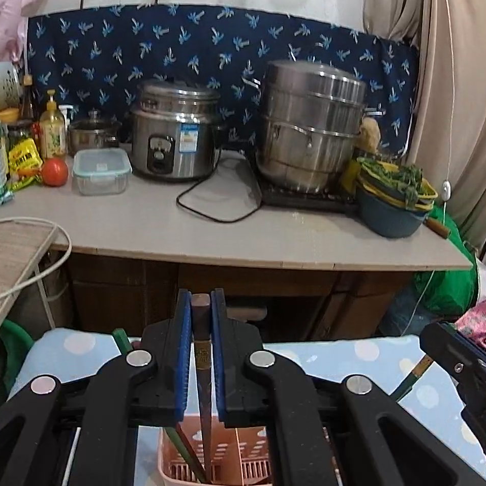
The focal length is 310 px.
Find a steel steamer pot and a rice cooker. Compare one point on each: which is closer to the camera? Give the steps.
Steel steamer pot: pixel (310, 125), depth: about 69.4 cm
Rice cooker: pixel (173, 129), depth: about 77.8 cm
Depths: 69.4 < 77.8
Closer: steel steamer pot
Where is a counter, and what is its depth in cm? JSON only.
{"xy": [249, 236], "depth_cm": 66.9}
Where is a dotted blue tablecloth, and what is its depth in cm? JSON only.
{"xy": [367, 358], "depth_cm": 41.9}
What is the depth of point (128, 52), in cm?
94.3
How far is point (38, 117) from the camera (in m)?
0.878
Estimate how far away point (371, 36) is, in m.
0.883
